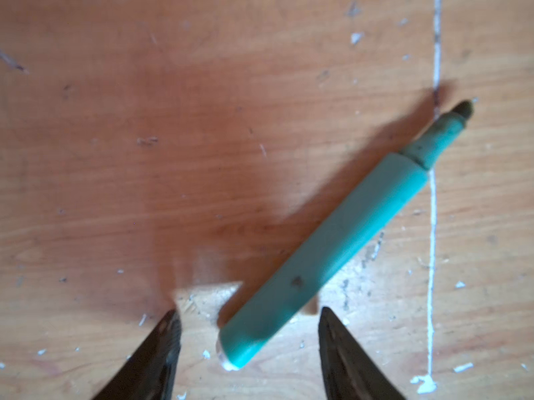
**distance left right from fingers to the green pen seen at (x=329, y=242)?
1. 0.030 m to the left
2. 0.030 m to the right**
2

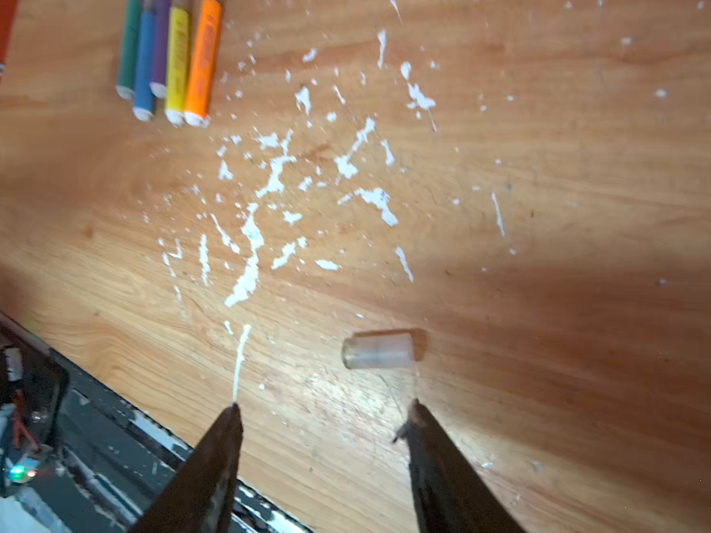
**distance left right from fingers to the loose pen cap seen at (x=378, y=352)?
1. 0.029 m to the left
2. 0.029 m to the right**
2

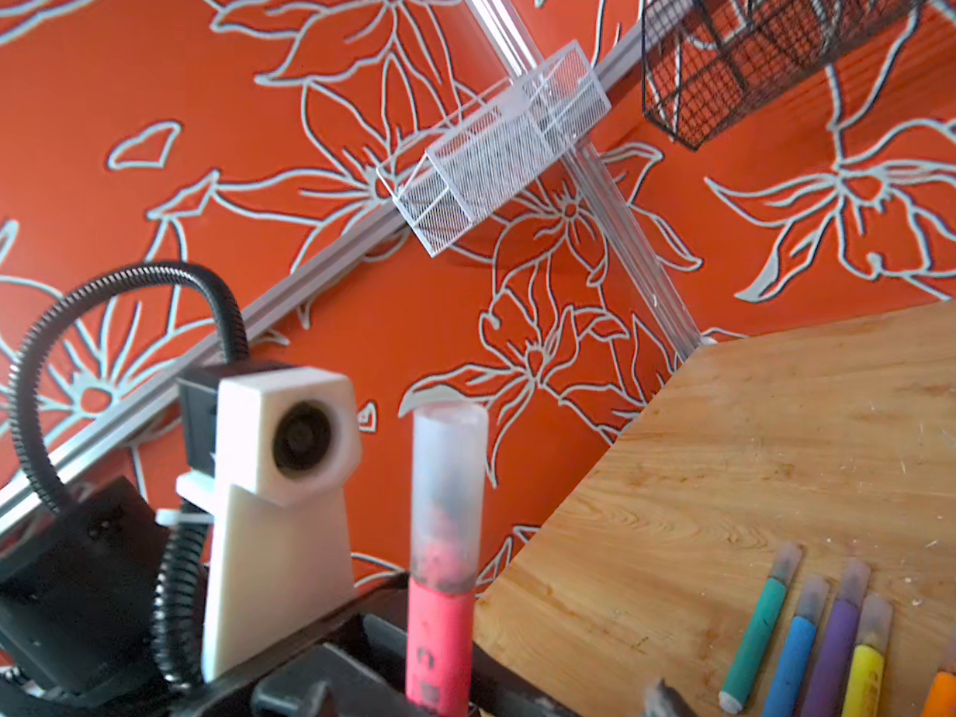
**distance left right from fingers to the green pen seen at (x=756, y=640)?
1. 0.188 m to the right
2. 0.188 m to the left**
1

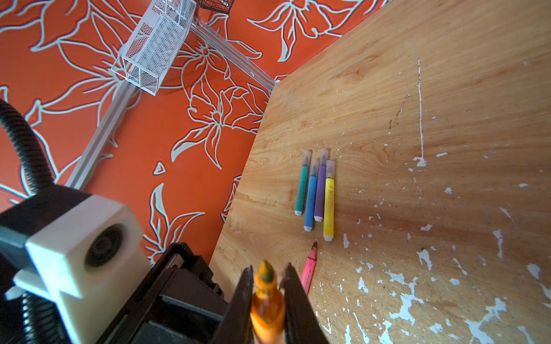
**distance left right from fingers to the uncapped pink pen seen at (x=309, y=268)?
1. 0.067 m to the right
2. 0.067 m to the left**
1

